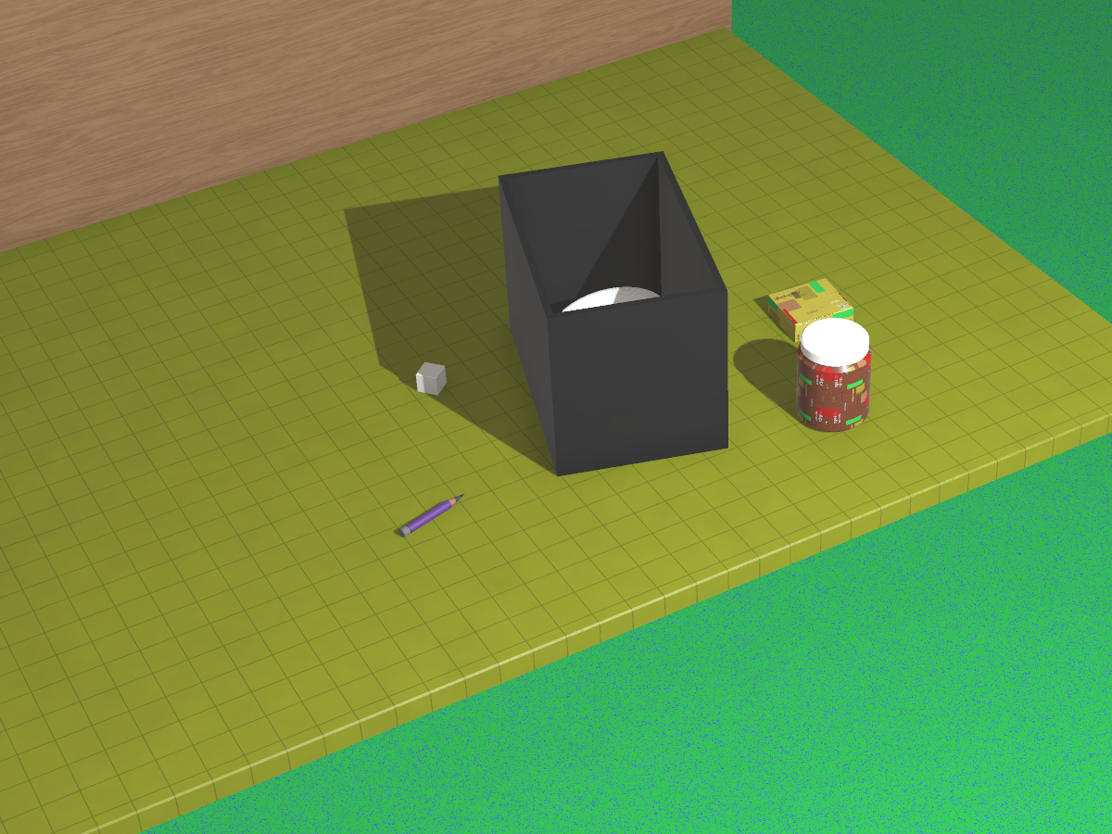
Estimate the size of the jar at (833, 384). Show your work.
True size ≈ 12.9 cm
Endpoints: (832, 431), (835, 318)
Apparent size = √((835 - 832)² + (431 - 318)²) = 113 px
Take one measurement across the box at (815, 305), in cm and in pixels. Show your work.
True size ≈ 8.7 cm
Endpoints: (775, 321), (841, 296)
Apparent size = √((841 - 775)² + (321 - 296)²) = 71 px
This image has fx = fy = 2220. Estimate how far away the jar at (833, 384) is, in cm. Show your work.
Depth = focal length × true size / apparent size = 2220 × 12.9 / 113 = 253.4 cm
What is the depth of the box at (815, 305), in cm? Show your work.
Depth = focal length × true size / apparent size = 2220 × 8.7 / 71 = 272.0 cm
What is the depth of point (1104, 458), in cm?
370.6
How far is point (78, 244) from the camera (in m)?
2.955
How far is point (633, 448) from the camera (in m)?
2.520
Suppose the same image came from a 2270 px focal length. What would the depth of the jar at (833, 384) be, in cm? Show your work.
Depth = focal length × true size / apparent size = 2270 × 12.9 / 113 = 259.1 cm
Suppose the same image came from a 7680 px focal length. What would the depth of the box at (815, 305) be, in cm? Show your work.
Depth = focal length × true size / apparent size = 7680 × 8.7 / 71 = 941.1 cm
